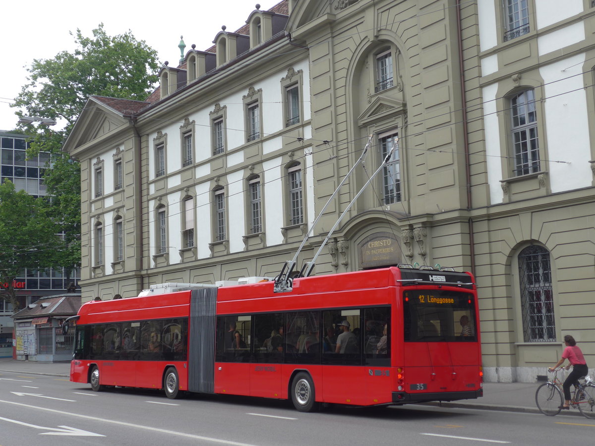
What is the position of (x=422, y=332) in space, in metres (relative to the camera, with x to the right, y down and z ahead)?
(2.36, 2.07, 14.78)

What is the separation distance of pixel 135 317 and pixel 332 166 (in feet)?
27.8

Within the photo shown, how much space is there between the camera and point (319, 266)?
88.4 feet

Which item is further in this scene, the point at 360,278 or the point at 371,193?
the point at 371,193

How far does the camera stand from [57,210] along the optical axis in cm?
5066

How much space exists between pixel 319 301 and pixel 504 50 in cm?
970

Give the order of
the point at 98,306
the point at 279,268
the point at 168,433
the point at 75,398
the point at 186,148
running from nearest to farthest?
the point at 168,433
the point at 75,398
the point at 98,306
the point at 279,268
the point at 186,148

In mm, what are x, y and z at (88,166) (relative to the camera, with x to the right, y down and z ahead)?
(-12066, -3249, 45219)

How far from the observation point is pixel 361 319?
1529cm

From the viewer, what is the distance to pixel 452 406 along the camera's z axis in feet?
56.5

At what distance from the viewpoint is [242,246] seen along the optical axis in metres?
32.2

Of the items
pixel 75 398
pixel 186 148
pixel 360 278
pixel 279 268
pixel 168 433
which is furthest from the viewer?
pixel 186 148

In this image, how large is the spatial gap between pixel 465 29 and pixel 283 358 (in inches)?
446

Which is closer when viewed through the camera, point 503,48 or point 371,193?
point 503,48

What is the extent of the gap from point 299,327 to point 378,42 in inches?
482

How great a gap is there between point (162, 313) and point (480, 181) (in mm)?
9657

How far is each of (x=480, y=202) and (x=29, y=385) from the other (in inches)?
693

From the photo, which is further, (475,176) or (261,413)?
(475,176)

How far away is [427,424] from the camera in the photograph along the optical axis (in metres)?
13.6

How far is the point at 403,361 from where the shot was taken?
47.1ft

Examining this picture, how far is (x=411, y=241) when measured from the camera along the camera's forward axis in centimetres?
2342

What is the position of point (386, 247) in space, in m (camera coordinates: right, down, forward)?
(2.78, 0.75, 24.47)

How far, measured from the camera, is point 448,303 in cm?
1534
